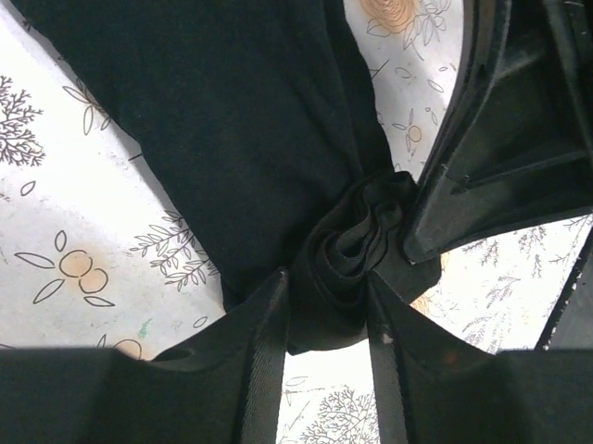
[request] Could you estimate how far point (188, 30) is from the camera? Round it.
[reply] 6 in.
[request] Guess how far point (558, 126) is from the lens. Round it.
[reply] 5 in.
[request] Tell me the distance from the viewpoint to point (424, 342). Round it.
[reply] 3 in.
